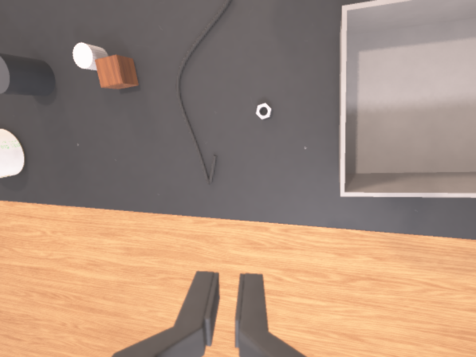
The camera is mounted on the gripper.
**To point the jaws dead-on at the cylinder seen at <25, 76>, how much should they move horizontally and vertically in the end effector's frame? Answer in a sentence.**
The in-plane displacement between the gripper axis and the cylinder seen at <25, 76> amounts to 29.4 cm to the left and 4.4 cm up.

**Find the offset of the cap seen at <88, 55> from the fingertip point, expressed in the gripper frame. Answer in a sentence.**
To land the fingertips on the cap seen at <88, 55>, translate the gripper 20.6 cm to the left, 6.8 cm up and 30.2 cm forward.

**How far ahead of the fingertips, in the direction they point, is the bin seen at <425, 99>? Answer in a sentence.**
The approach depth from the fingertips to the bin seen at <425, 99> is about 23.0 cm.

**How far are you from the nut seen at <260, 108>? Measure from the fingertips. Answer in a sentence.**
The separation between the fingertips and the nut seen at <260, 108> measures 26.4 cm.

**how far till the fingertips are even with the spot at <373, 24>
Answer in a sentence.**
To be level with the spot at <373, 24>, the gripper must still advance 22.8 cm.

